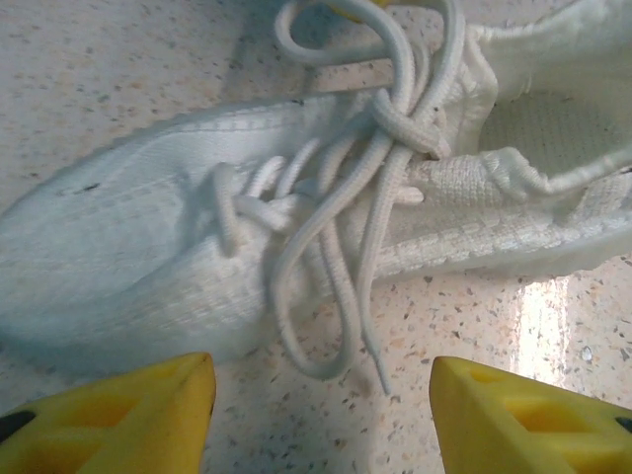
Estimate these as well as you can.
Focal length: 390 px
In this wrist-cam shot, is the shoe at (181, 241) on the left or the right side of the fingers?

left

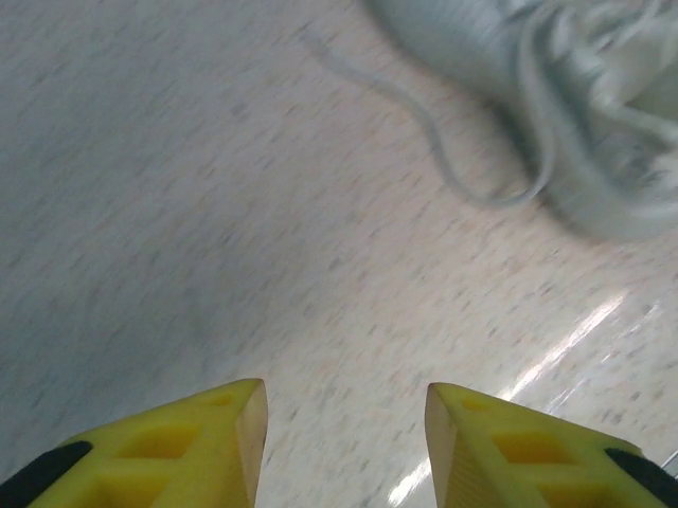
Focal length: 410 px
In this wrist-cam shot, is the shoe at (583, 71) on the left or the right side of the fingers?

right

